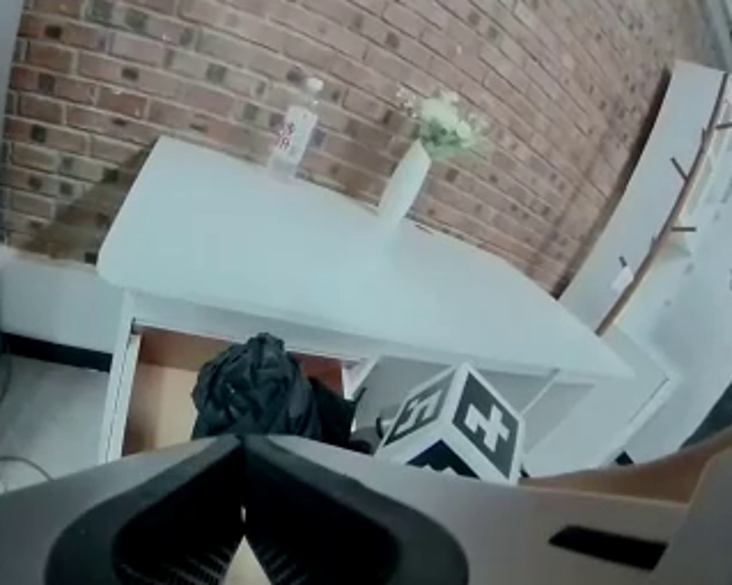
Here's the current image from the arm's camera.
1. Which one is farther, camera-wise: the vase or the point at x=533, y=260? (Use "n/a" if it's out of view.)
the point at x=533, y=260
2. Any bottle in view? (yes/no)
yes
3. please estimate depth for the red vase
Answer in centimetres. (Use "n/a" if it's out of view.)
n/a
